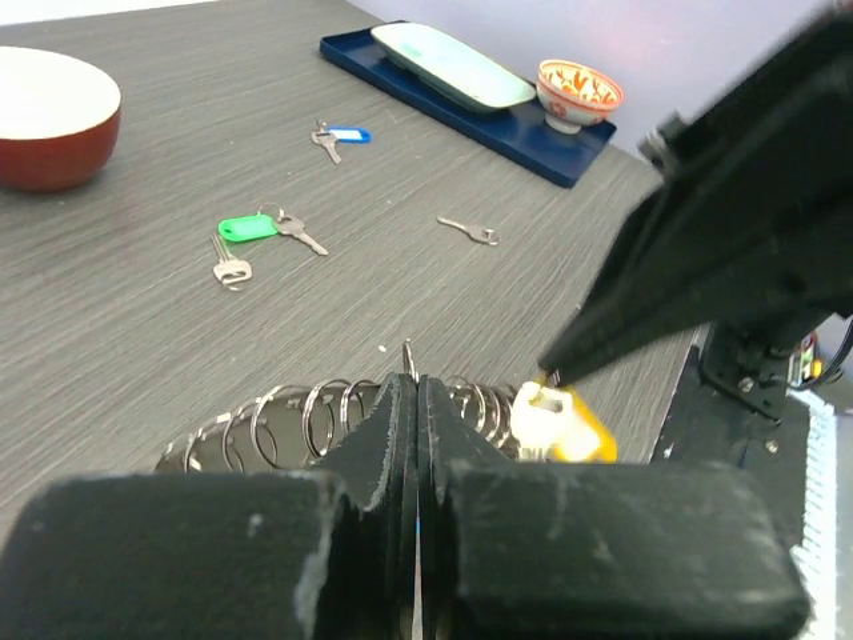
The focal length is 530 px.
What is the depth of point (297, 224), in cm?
41.9
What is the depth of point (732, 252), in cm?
14.5
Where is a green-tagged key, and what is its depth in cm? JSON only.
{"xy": [249, 227], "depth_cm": 39.8}
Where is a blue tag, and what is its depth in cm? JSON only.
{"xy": [348, 134], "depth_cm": 53.2}
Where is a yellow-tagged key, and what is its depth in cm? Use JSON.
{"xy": [555, 427], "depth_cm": 18.9}
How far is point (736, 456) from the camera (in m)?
0.375
